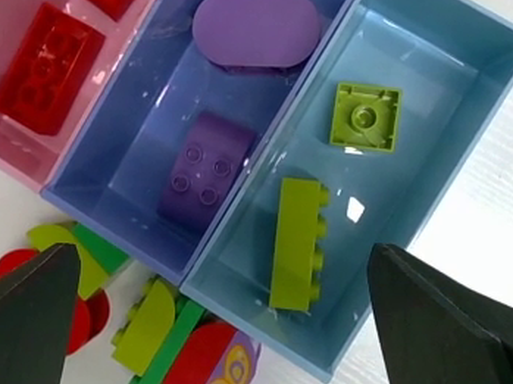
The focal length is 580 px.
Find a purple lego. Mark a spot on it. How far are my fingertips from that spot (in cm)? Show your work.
Where the fingertips would meet: at (221, 257), depth: about 14.9 cm
Purple lego: at (210, 159), depth: about 29.9 cm
Forward = object depth - fingertip depth = 29.9 - 14.9 = 15.0 cm
Right of the fingertips: about -0.8 cm
Down from the fingertips: about -2.9 cm
Total distance = sqrt(forward^2 + right^2 + down^2) = sqrt(15.0^2 + (-0.8)^2 + (-2.9)^2) = 15.3 cm
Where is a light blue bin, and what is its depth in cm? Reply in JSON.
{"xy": [413, 37], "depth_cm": 30.3}
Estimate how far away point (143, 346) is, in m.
0.293
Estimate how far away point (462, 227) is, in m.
0.303
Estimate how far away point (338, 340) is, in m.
0.252
